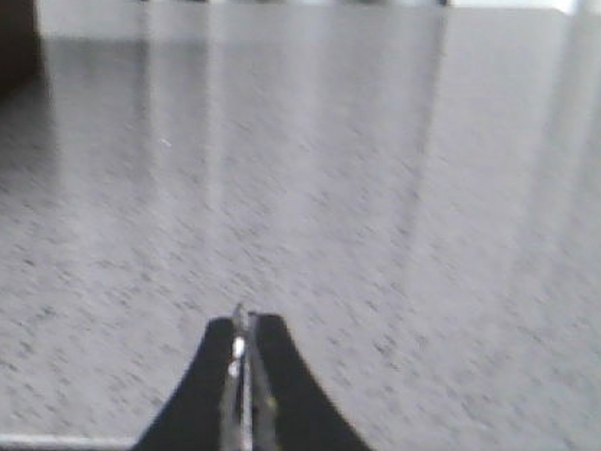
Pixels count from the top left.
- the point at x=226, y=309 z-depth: 25.9 centimeters
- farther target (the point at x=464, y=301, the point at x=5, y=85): the point at x=5, y=85
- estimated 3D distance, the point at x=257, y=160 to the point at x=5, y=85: 19.8 centimeters
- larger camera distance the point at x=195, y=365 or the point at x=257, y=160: the point at x=257, y=160
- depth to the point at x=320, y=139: 39.8 centimeters
